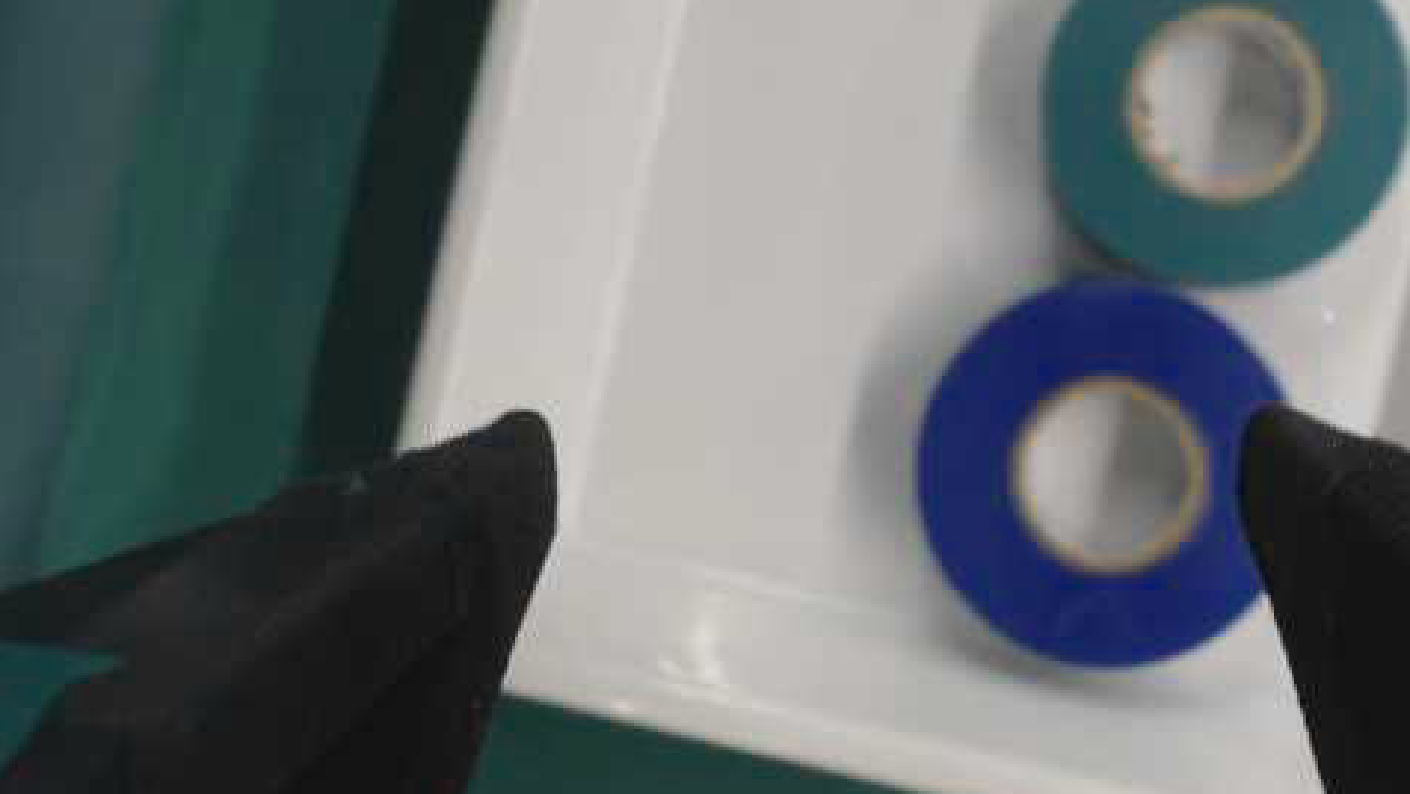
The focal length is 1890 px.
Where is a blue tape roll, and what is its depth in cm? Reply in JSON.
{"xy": [1076, 333], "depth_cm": 36.7}
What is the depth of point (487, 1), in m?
0.394
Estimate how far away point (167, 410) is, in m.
0.400
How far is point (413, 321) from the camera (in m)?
0.395
